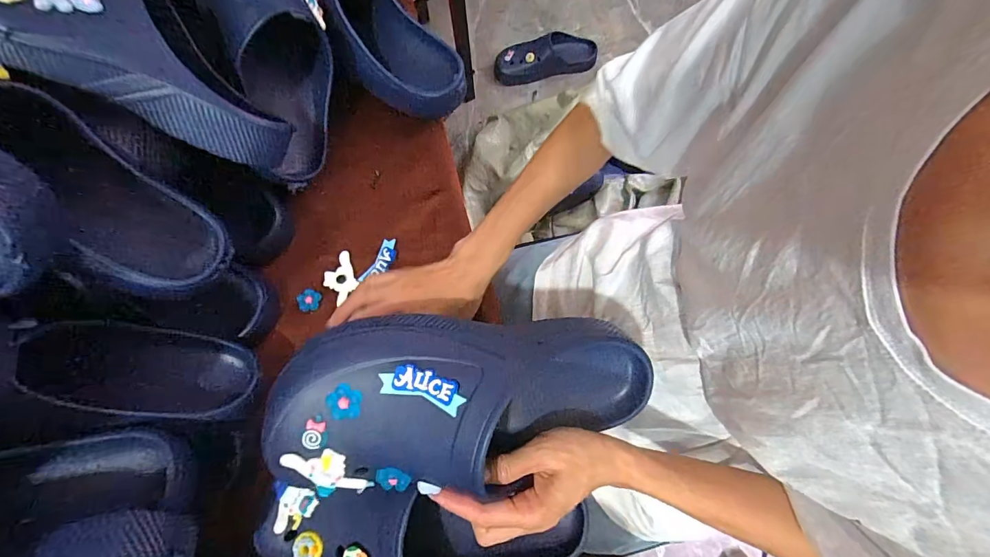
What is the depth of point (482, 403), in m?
0.277
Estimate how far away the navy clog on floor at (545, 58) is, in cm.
122.7
